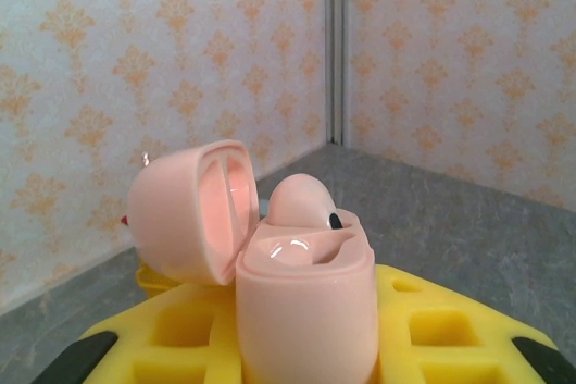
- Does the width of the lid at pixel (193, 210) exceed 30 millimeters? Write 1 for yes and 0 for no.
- 0
